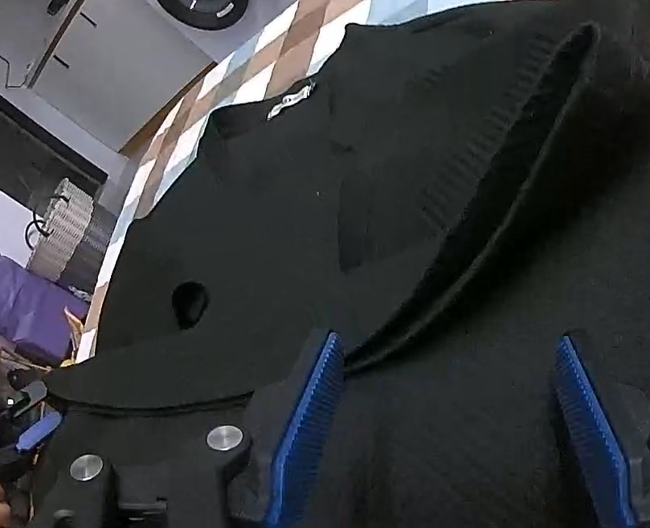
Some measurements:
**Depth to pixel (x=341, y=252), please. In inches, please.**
9.4 inches.

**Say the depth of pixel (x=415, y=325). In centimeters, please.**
17.4 centimeters.

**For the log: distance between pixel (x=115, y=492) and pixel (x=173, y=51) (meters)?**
2.598 meters.

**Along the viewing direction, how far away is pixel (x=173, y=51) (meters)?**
2.302 meters.

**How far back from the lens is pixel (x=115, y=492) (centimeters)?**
7.7 centimeters.

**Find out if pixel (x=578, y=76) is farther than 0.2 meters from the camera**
Nope.

